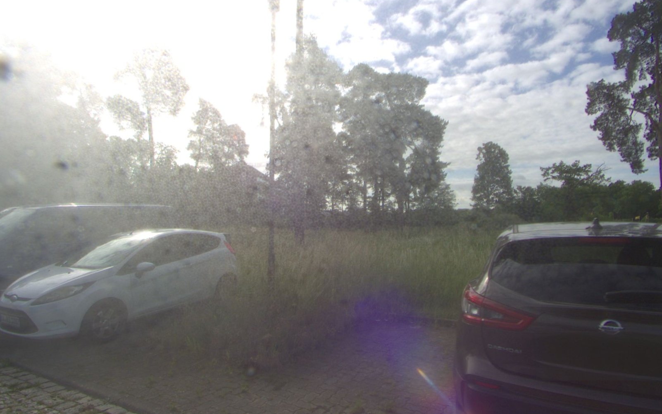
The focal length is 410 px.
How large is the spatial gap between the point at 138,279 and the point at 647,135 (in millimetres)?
46287

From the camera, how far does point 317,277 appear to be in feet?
20.0

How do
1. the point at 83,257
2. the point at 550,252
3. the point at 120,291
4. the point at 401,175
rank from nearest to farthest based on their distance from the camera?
the point at 550,252
the point at 120,291
the point at 83,257
the point at 401,175

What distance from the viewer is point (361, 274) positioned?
24.7ft

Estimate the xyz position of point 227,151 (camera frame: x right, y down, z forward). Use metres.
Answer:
(-16.85, -8.61, 65.62)

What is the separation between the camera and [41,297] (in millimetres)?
4956

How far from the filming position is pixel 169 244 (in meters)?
6.91

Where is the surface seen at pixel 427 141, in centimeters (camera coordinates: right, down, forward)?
(1099, -715, 4735)

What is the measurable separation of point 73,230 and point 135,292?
271cm

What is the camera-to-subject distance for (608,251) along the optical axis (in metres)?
2.53

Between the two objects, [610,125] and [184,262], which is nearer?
[184,262]

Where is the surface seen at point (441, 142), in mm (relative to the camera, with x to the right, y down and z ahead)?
(12613, -7125, 47613)

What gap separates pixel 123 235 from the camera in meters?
6.68

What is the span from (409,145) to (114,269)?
150ft

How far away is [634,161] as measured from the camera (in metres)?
39.1

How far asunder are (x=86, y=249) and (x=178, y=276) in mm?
1646

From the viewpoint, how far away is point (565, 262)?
8.70ft

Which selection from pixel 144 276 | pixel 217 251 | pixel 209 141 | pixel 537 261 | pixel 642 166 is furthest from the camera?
pixel 209 141

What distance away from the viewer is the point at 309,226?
46.8 m

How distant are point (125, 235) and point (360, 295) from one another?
4122 millimetres

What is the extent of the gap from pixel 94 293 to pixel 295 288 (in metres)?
2.79

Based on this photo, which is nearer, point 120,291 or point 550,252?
point 550,252

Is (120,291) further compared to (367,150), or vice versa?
(367,150)
